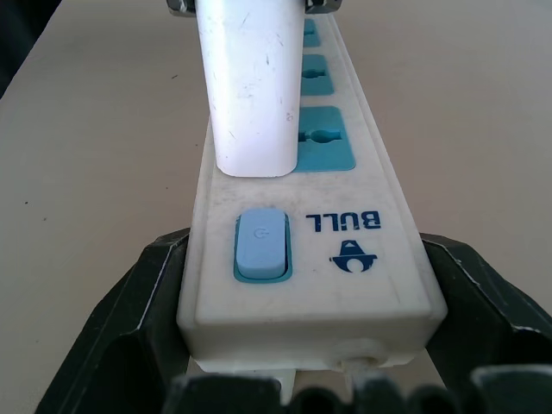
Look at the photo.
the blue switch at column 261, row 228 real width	1.1 centimeters.
